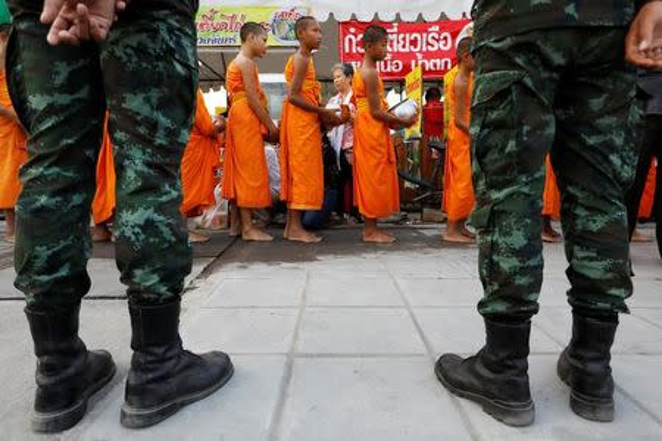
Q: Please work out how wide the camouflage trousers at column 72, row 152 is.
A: 0.36 meters
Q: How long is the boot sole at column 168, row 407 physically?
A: 0.29 meters
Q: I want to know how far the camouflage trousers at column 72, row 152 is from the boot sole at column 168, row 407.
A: 0.67 meters
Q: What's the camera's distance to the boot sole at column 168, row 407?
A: 1.65 meters
